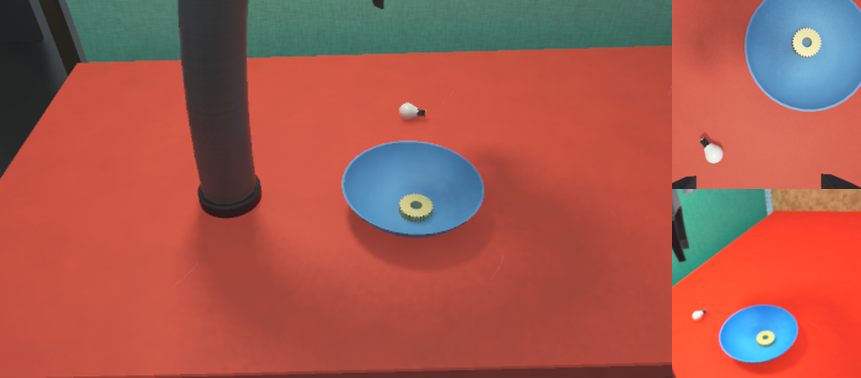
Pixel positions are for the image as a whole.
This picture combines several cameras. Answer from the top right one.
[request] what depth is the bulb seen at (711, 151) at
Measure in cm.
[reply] 32.8cm.
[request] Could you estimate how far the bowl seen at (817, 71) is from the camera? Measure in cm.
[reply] 36.1cm.
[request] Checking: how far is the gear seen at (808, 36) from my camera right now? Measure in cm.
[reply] 35.0cm.
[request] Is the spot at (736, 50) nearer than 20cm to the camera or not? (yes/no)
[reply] No.
